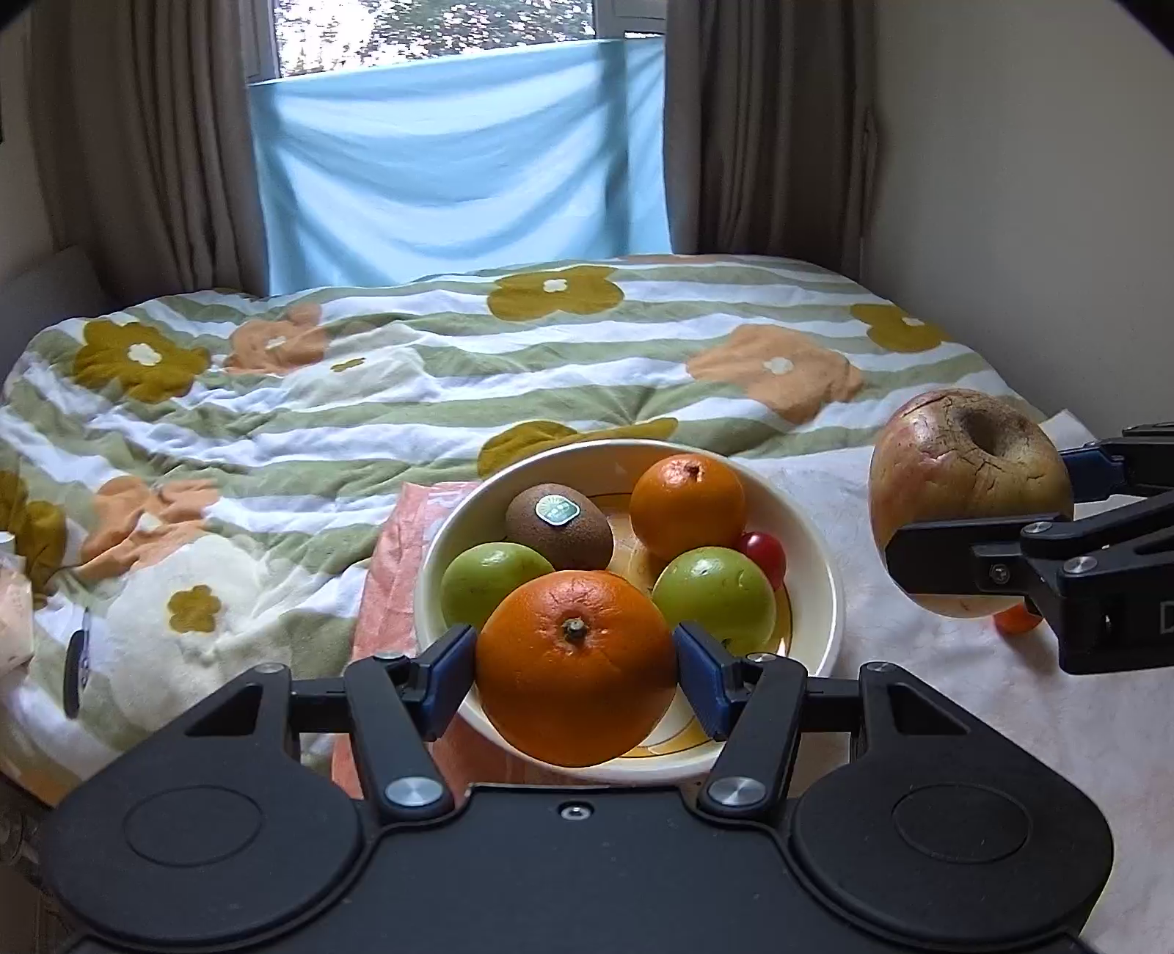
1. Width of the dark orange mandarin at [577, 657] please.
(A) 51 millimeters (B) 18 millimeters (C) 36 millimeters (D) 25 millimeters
A
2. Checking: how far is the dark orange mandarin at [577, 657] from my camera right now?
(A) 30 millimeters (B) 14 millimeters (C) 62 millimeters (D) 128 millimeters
D
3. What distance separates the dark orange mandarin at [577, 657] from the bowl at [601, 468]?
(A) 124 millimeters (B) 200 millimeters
B
